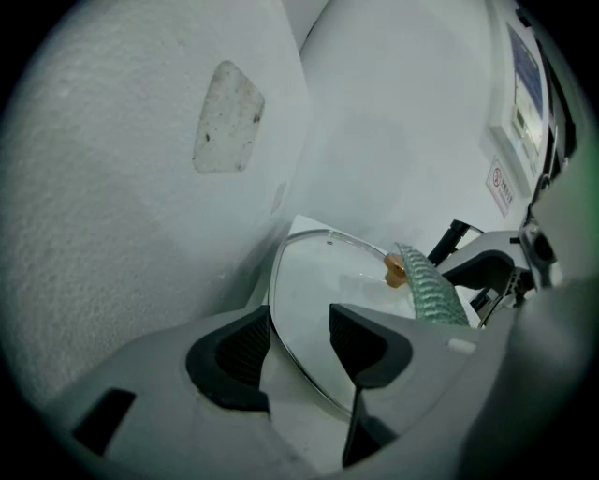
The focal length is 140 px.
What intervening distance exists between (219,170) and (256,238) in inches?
5.54

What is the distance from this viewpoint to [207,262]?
0.094 m

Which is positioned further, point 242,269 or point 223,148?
point 242,269

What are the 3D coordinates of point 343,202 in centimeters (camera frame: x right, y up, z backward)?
(10.4, 8.7, -33.5)

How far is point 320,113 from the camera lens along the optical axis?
246 mm

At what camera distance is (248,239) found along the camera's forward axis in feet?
0.559

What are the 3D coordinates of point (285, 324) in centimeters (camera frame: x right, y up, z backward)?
(-1.3, -7.9, -11.6)

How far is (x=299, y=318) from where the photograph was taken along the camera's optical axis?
0.128 metres

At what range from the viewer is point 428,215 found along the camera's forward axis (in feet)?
1.044

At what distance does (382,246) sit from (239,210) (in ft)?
1.301

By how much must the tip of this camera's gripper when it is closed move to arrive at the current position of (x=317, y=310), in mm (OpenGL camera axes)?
(11, -26, -34)

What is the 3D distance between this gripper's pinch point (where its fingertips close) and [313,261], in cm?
10.3

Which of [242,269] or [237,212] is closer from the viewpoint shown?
[237,212]

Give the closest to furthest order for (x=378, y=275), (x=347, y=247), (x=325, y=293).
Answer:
1. (x=325, y=293)
2. (x=378, y=275)
3. (x=347, y=247)

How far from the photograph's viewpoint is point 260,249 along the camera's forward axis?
0.811 ft

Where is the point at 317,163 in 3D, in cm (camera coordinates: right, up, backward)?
(3.8, 16.9, -29.7)

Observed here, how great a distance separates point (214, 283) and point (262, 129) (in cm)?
14.0

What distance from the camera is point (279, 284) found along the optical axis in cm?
14.9

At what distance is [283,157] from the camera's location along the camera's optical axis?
0.607 ft

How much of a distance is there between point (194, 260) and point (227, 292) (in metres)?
0.089

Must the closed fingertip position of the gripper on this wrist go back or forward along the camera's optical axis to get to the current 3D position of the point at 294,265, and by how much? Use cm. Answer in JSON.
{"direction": "forward", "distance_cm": 7.5}

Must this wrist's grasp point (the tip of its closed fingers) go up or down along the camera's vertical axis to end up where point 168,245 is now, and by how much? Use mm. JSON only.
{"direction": "up", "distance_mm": 50}

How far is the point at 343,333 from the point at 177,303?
10.5cm

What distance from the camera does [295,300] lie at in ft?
0.467

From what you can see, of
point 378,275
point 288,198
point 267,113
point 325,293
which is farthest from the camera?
point 288,198

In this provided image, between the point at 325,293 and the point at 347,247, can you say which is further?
the point at 347,247

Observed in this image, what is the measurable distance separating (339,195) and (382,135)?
174 millimetres
